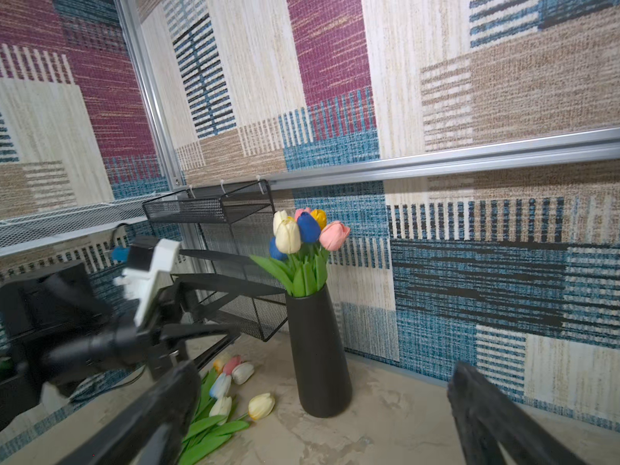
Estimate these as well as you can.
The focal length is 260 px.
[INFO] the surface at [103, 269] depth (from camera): 27.3 inches
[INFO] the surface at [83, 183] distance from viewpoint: 26.0 inches
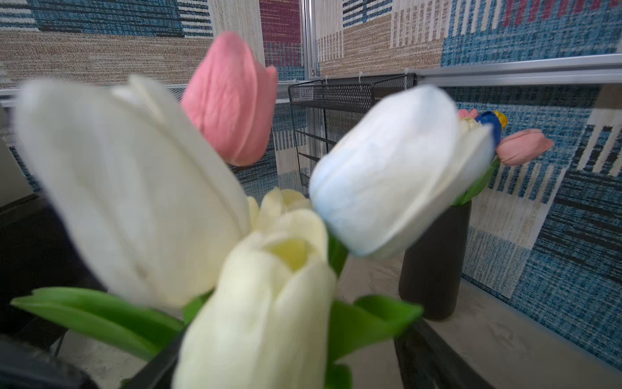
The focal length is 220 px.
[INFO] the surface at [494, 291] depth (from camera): 18.0 inches
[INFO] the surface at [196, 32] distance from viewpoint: 22.0 inches
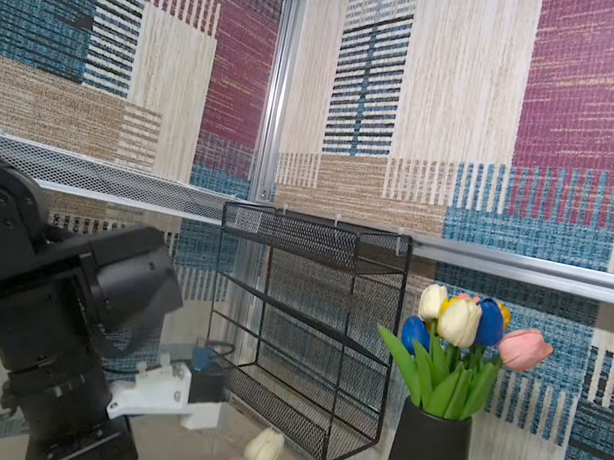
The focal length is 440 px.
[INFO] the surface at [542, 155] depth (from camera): 22.2 inches
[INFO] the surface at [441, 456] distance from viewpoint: 17.2 inches
